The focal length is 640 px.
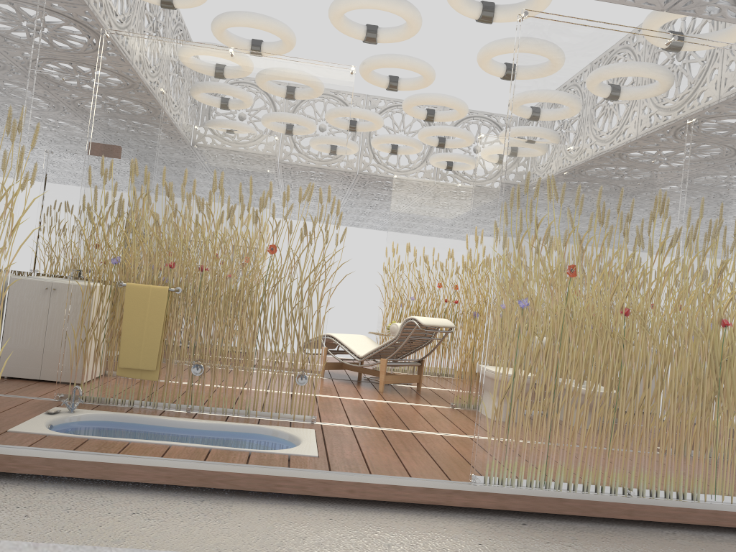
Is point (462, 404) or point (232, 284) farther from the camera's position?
point (462, 404)

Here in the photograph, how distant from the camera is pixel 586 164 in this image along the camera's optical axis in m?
3.52

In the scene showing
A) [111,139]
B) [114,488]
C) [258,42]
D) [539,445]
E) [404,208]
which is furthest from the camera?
[404,208]

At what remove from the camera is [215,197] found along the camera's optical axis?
14.8 feet

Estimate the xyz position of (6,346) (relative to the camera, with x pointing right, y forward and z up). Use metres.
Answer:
(-2.83, 4.98, -0.55)

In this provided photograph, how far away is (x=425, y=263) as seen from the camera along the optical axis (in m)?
8.49

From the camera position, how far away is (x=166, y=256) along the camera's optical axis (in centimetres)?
447

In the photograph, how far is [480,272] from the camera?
6.01 metres

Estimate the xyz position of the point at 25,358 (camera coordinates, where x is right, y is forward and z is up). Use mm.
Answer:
(-2686, 4999, -645)

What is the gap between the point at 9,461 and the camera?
3.16 m

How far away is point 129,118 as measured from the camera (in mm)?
4462

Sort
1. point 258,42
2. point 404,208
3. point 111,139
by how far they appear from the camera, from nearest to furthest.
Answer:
point 111,139 → point 258,42 → point 404,208

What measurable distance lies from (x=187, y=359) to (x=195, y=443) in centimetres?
67

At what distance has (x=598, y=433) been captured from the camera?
3.49 metres

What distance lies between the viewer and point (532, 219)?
3477mm

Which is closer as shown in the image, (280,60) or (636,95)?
(636,95)

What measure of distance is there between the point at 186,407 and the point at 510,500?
7.54ft

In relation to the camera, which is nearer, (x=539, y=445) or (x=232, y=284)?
(x=539, y=445)

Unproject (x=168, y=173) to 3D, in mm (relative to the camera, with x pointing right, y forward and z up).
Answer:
(-1403, 4485, 721)

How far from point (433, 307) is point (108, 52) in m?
5.24

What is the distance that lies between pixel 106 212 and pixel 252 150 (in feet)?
3.62

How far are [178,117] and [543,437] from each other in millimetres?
3207

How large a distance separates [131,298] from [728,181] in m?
3.80
